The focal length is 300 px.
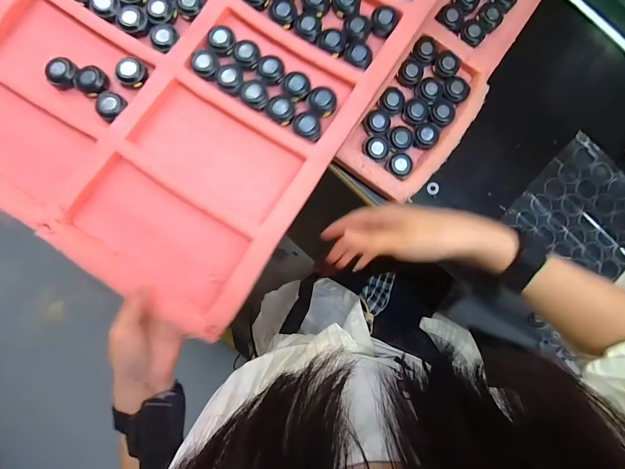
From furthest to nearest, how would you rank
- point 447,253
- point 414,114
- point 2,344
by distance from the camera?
point 2,344 > point 414,114 > point 447,253

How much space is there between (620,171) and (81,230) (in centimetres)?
60.7

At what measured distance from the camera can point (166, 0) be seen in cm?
31.3

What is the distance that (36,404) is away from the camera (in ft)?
3.870

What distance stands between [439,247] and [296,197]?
0.447ft

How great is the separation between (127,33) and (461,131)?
1.239 feet

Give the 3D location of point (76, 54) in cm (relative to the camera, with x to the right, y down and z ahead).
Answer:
(-24.4, -18.7, 31.0)

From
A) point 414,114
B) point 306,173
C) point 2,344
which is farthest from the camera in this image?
point 2,344

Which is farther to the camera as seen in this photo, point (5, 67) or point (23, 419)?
point (23, 419)

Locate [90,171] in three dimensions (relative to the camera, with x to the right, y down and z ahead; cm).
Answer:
(-21.4, -6.1, 28.9)

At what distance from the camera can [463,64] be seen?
0.351 meters

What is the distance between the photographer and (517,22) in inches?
14.42

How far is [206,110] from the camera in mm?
304

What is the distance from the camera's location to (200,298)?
284mm

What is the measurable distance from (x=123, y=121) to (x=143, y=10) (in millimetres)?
123

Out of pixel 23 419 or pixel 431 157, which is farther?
pixel 23 419

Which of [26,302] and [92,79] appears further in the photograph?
[26,302]

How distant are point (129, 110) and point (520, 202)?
45.1 centimetres

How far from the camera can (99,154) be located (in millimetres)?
292

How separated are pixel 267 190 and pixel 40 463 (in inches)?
63.97

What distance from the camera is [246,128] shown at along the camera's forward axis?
0.305 m

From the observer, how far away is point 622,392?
0.216 metres

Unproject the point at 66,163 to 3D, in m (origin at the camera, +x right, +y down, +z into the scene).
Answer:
(-0.238, -0.069, 0.289)
